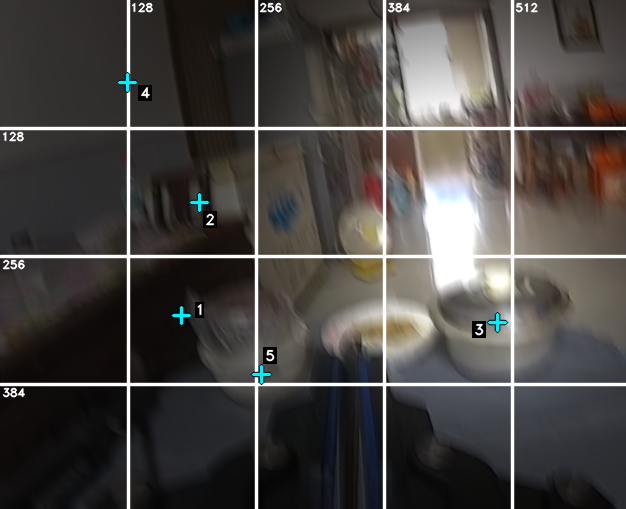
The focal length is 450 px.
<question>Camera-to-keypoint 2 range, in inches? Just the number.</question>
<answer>63.1</answer>
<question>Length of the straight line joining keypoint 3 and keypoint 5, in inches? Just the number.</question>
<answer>13.8</answer>
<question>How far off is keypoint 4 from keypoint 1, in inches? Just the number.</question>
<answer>70.3</answer>
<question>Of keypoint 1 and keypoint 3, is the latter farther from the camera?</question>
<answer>no</answer>
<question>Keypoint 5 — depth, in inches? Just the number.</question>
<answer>26.0</answer>
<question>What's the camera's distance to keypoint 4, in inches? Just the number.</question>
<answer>84.6</answer>
